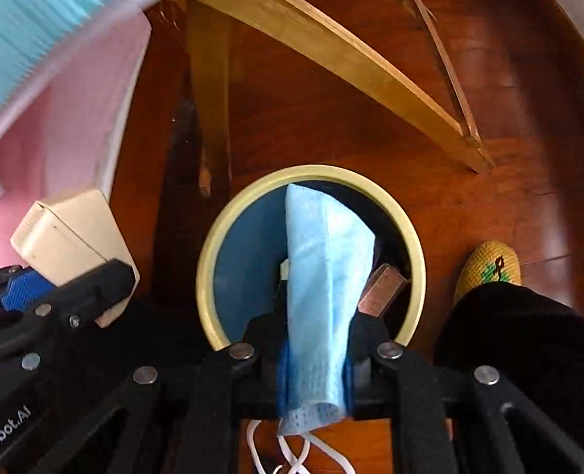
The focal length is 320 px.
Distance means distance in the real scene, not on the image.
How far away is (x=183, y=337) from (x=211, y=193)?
274 mm

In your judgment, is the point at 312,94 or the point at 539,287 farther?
the point at 312,94

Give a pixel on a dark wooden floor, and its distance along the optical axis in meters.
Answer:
(533, 127), 0.446 meters

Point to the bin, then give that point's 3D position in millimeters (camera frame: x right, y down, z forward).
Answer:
(212, 261), at (-87, 28, 342)

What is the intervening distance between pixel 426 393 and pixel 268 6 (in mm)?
240

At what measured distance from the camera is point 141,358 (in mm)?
266

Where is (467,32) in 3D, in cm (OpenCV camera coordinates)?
(39.7, -45.9, 52.5)

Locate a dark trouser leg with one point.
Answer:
[558, 370]

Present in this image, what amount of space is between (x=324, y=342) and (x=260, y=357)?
0.060 feet

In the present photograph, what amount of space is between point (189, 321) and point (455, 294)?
0.389 metres

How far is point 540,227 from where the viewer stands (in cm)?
41.9

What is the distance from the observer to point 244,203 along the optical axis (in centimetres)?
34.2

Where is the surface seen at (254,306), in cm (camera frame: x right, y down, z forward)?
(-5.0, 9.4, 41.6)

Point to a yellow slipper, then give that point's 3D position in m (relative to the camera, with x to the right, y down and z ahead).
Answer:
(491,266), at (0.289, 0.051, 0.394)

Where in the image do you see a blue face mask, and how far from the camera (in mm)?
[326,272], 96 mm

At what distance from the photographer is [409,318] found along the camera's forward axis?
0.253 m

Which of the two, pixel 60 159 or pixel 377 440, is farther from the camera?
pixel 377 440

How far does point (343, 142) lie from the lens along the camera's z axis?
1.914ft

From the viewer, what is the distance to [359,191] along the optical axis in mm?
311

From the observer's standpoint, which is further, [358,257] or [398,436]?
[358,257]

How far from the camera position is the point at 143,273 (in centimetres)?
46.9

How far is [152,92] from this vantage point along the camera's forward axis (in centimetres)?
49.7
